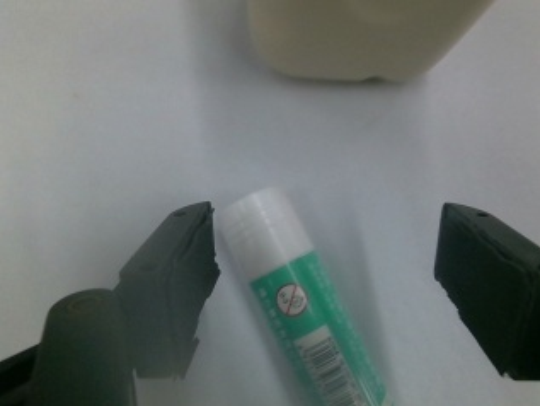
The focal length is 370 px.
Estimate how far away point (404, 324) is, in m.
0.141
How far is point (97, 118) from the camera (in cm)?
14.4
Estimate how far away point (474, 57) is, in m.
0.170
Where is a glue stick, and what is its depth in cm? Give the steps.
Position in the image: (261, 227)
Edges: (271, 327), (334, 294)
Span in the image = sqrt((334 - 271)^2 + (327 - 294)^2) = 71 px
Actual span ≈ 2.3 cm
Depth = focal length * actual span / span in the image = 370 * 2.3 / 71 = 12.0 cm
